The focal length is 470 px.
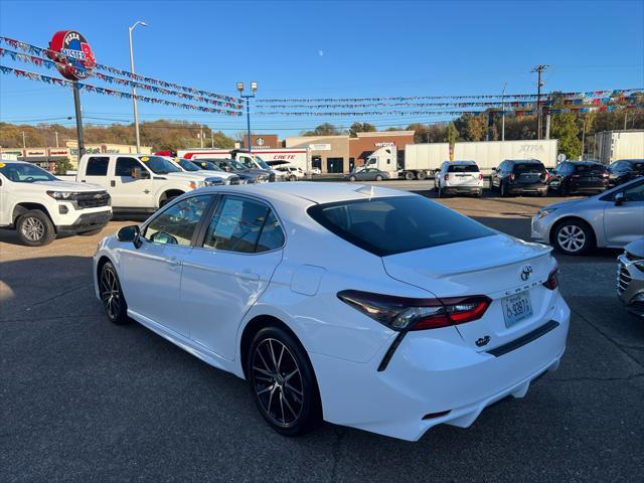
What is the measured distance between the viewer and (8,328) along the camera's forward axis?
522cm

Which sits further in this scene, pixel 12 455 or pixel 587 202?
pixel 587 202

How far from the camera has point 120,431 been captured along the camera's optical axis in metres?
3.16

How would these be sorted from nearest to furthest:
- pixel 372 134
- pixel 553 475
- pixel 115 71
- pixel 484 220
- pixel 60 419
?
pixel 553 475
pixel 60 419
pixel 484 220
pixel 115 71
pixel 372 134

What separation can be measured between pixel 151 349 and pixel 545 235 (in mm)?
7182

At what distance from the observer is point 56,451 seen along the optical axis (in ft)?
9.67

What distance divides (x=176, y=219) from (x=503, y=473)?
317 cm

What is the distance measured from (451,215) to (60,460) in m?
3.11

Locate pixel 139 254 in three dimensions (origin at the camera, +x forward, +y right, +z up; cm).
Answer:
(446, -172, -12)

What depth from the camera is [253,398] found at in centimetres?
345

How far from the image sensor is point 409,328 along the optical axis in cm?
236

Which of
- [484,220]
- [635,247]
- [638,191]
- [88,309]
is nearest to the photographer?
[635,247]

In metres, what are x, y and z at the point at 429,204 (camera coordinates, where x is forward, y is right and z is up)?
(3.81, 0.86, 0.30)

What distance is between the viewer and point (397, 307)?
2381mm

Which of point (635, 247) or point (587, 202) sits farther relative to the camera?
point (587, 202)

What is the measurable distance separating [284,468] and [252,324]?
903mm

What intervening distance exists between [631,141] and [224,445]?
3998 centimetres

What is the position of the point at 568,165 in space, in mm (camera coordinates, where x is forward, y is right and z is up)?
(20609, 10720, 3310)

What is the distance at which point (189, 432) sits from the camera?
3135 millimetres

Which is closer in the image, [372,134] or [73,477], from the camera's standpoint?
[73,477]

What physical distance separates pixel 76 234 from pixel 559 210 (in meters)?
11.3

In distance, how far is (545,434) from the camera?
9.94 ft

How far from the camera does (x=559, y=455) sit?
9.18 ft
